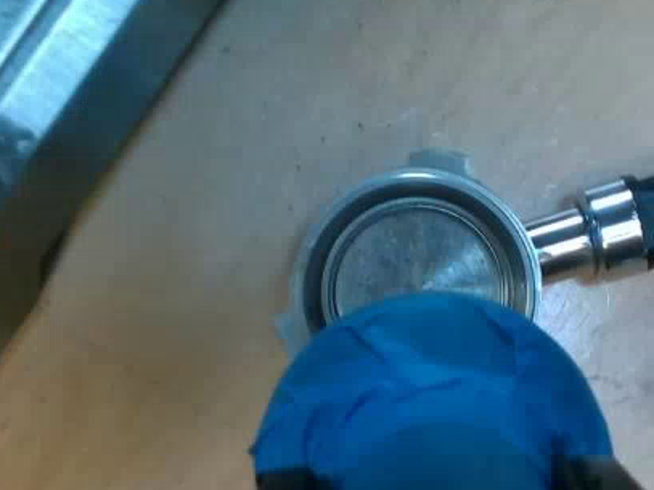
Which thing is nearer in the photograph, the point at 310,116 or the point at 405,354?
the point at 405,354

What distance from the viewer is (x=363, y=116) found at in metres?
0.27

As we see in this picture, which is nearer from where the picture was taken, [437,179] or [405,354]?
[405,354]

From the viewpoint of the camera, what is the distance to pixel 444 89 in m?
0.27

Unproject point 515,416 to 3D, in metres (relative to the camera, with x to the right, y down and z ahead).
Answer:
(0.023, 0.021, 0.119)

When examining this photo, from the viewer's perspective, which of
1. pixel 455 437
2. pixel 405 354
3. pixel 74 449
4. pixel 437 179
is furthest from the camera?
pixel 74 449

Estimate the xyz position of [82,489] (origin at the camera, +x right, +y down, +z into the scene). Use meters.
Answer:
(-0.066, 0.066, 0.266)

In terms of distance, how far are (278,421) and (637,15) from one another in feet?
0.63

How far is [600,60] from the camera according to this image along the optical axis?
0.893 ft

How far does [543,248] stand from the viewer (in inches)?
9.73

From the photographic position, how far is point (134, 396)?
26.8cm

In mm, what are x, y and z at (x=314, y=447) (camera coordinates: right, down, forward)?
(-2, 26, 123)

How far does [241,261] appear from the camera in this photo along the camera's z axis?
271 mm

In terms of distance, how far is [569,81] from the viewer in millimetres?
272

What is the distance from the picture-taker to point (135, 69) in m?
0.24

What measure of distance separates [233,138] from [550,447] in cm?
17.3

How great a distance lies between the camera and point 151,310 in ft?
0.89

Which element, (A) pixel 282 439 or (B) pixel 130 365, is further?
(B) pixel 130 365

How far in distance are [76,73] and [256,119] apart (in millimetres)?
61

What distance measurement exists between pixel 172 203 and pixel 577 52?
120 mm

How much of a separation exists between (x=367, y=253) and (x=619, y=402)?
0.273 ft

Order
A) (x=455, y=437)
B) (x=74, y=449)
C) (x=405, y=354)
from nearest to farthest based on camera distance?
(x=455, y=437), (x=405, y=354), (x=74, y=449)

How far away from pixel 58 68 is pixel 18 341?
3.30 inches
